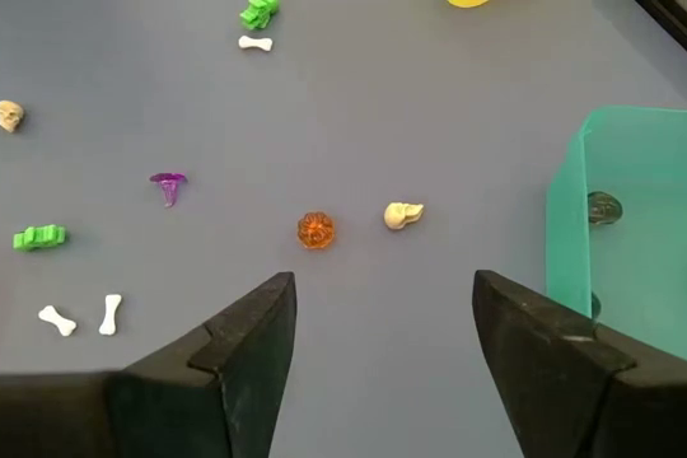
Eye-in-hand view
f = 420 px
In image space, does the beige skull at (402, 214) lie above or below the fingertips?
Above.
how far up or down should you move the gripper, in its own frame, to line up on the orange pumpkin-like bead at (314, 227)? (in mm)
35 mm down.
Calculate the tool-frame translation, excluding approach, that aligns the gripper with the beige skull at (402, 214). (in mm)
24 mm right, 26 mm down.
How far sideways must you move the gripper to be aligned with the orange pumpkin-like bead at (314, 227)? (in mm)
30 mm left.
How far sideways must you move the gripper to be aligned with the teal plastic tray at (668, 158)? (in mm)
172 mm right.
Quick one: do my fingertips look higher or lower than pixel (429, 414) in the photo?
Higher.
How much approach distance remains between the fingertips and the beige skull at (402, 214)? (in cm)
~14 cm.
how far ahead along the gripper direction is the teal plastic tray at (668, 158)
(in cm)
~14 cm.
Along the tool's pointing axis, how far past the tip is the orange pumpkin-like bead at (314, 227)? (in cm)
~15 cm.
